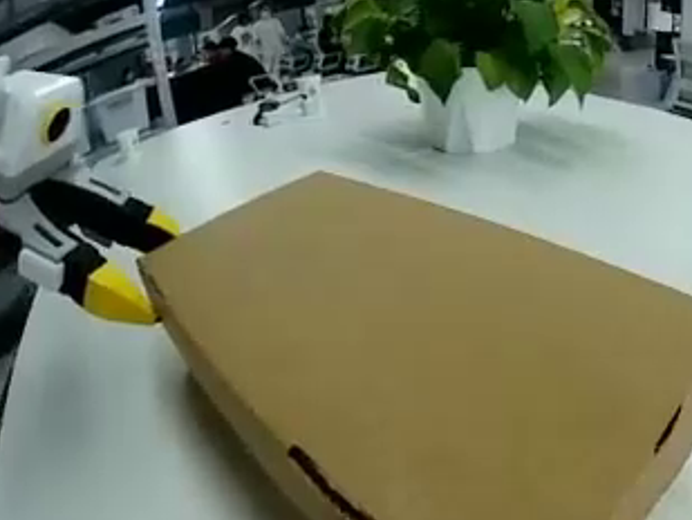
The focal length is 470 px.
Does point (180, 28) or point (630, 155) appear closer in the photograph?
point (630, 155)

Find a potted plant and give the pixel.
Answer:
(478, 39)

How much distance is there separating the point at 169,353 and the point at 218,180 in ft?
1.529

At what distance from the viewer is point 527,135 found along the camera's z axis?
0.703m

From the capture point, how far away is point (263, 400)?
145 millimetres

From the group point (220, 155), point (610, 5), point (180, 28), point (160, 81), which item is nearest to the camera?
point (220, 155)

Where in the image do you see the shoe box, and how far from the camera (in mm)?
[433,375], 137 mm

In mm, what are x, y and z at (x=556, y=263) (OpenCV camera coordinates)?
(84, 0, 177)

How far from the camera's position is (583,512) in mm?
87

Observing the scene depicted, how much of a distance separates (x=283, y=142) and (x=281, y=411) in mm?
836

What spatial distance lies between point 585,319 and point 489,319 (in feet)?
0.110

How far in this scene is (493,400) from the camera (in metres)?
0.124

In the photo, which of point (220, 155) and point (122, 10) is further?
point (122, 10)

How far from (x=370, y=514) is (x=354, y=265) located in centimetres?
12.0

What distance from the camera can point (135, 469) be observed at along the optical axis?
10.06 inches

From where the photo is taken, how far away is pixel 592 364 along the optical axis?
4.96 inches

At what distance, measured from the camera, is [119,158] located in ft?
4.419

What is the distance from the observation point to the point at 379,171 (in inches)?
25.09

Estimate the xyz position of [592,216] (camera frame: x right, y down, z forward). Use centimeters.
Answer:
(24.1, -5.0, 42.4)
